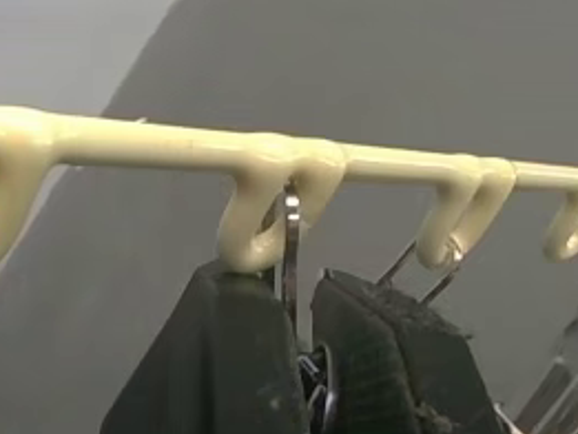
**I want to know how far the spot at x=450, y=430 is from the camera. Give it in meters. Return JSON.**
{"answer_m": 0.070}

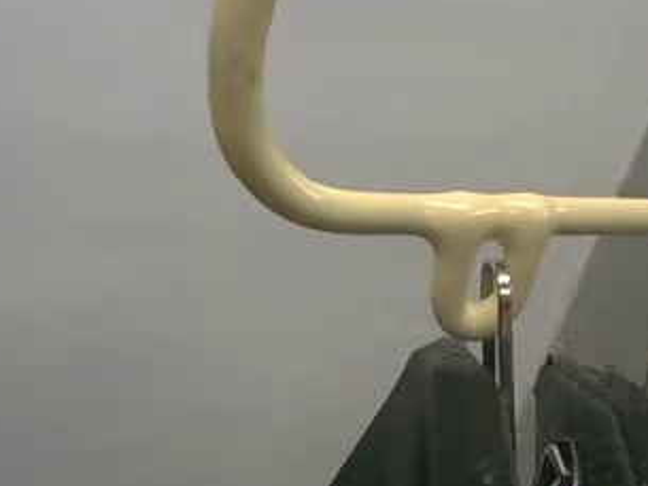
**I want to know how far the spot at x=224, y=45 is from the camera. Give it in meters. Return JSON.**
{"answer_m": 0.090}

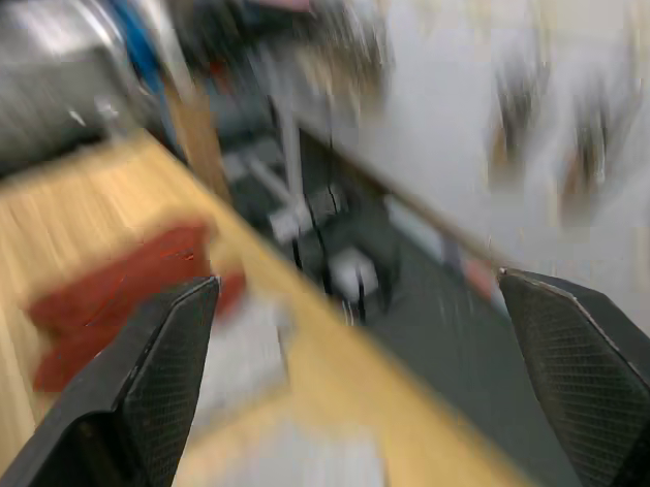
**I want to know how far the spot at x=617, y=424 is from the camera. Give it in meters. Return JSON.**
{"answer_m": 0.064}

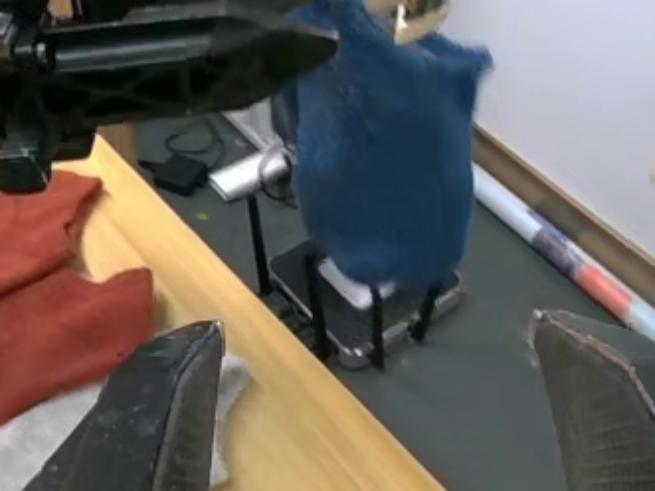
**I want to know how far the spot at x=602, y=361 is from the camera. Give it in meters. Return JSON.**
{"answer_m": 0.083}

